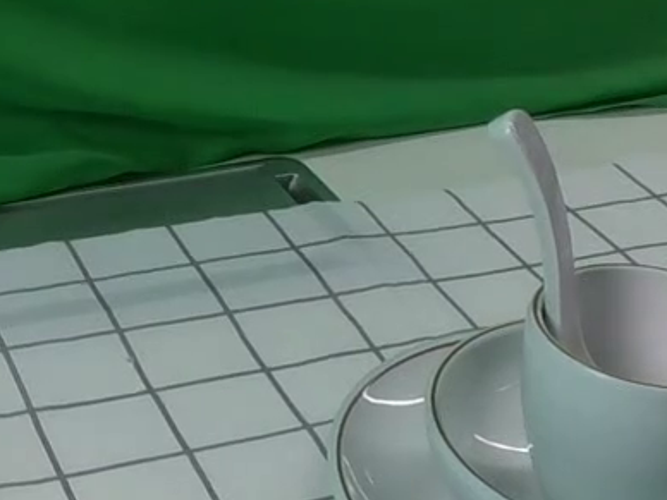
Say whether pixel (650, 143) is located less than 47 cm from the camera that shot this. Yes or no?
no
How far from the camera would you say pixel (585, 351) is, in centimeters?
The camera is 50.5 cm from pixel (585, 351).
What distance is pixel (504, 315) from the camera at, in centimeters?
Roughly 66.8 cm.
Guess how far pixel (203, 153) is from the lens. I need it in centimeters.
The camera is 75.3 cm from pixel (203, 153).
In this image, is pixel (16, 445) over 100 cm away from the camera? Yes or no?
no
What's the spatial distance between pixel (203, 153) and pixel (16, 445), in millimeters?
Around 236 mm, point to point.
